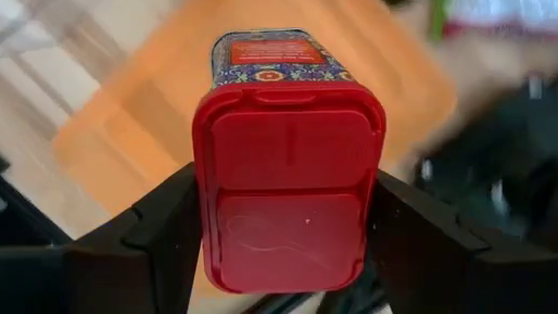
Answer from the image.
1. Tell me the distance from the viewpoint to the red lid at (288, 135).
around 8.2 cm
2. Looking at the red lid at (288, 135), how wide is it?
around 4.3 cm
